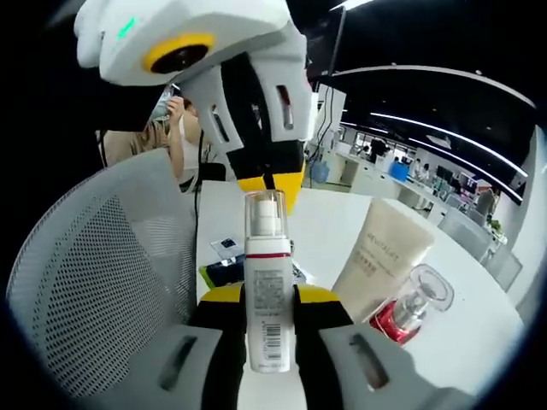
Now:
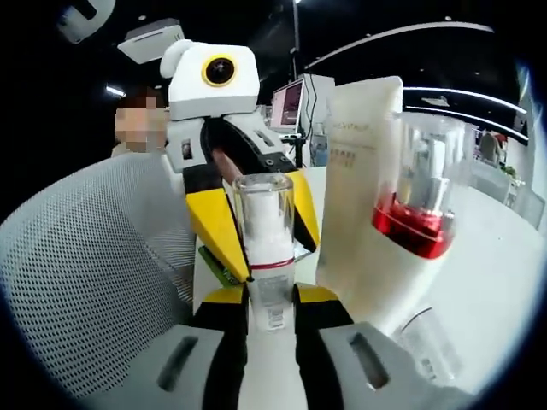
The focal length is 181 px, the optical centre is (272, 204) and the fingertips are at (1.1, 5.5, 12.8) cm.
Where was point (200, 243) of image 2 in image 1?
[201, 258]
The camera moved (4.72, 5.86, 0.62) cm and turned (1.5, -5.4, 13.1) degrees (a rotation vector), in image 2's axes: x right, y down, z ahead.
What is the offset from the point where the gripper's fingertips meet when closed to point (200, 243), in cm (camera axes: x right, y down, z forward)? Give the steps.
Match in image 1: (201, 258)
Lens distortion: too large to triangulate
Depth by eye ≈ 26.3 cm
Right of the camera ≈ -11.2 cm
Down from the camera ≈ 6.0 cm
From the fingertips = (right, down, depth) - fingertips = (-11.2, 6.0, 26.3) - (1.1, 5.5, 12.8) = (-12.3, 0.5, 13.5) cm
Is that point where the fingertips would close? no
